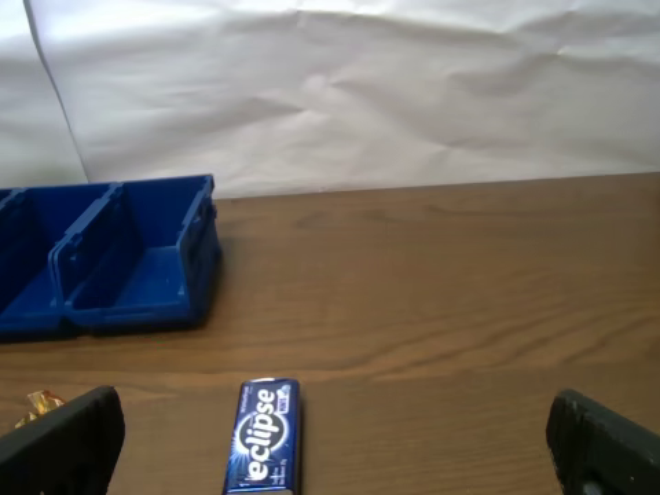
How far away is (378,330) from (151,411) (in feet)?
0.589

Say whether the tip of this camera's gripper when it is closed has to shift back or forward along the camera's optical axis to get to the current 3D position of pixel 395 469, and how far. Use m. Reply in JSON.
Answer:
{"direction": "forward", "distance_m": 0.163}

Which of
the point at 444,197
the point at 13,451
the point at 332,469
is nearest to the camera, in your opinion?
the point at 13,451

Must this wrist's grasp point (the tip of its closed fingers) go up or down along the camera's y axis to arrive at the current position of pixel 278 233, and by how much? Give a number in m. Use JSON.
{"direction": "up", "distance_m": 0.048}

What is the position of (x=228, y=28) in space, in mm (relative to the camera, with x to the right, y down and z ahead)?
(-116, -251, 519)

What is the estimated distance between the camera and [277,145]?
1.934 ft

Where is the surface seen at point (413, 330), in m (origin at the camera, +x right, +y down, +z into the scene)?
(0.068, 0.068, 0.369)

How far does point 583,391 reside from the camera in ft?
0.997

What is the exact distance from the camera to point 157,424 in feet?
0.985

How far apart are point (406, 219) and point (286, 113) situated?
201 millimetres

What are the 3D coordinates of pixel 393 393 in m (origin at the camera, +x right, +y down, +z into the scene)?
(0.045, 0.102, 0.312)

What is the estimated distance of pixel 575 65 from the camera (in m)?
0.554

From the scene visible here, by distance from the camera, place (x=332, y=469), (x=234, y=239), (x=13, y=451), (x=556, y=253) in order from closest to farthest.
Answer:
(x=13, y=451) < (x=332, y=469) < (x=556, y=253) < (x=234, y=239)

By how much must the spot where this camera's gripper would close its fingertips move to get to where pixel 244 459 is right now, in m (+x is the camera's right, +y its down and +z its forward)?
(-0.049, 0.086, 0.148)

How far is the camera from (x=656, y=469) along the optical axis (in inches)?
2.59

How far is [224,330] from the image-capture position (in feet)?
1.254

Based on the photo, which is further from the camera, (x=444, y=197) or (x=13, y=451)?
(x=444, y=197)

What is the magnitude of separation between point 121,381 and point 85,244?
0.413 ft

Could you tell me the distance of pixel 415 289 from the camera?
1.374 ft

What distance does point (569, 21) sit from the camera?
0.529m

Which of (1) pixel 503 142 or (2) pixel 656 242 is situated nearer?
(2) pixel 656 242

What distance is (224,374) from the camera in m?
0.337

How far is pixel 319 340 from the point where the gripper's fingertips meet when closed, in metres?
0.270

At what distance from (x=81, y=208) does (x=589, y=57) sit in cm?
61.8

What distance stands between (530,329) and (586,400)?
0.301 metres

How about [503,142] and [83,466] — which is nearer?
[83,466]

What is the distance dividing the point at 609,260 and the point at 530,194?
0.171 meters
